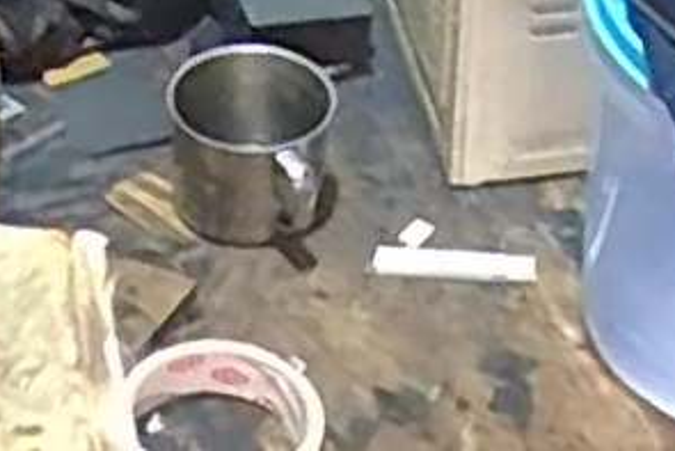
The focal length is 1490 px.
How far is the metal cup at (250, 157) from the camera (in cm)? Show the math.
Endpoints: (250, 43), (250, 247)
True size ≈ 10.6 cm
Size in the image = 247 − 43 = 204 px
Depth = focal length × true size / size in the image = 1490 × 10.6 / 204 = 77.4 cm
